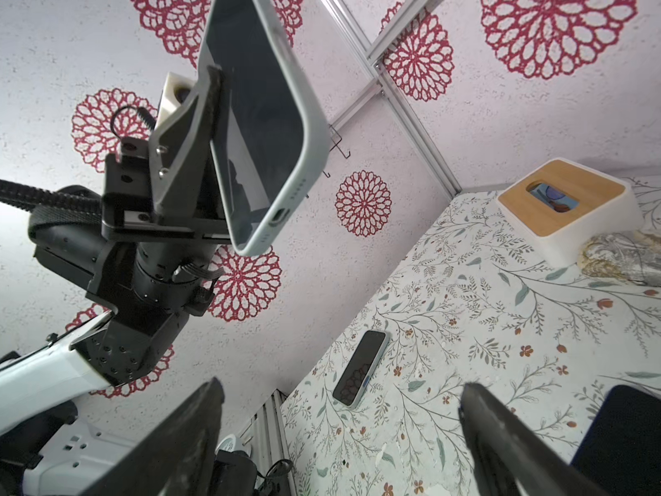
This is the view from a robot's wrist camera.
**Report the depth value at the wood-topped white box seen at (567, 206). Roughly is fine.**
approximately 395mm

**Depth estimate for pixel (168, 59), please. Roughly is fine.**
approximately 600mm

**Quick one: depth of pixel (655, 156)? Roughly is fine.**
approximately 412mm

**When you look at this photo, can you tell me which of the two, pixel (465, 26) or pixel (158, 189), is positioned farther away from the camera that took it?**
pixel (465, 26)

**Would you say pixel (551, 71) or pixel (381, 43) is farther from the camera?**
pixel (381, 43)

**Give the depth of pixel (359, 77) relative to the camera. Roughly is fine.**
approximately 729mm

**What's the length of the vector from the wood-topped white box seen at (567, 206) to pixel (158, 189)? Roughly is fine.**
approximately 509mm

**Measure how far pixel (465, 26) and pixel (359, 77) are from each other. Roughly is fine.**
approximately 293mm

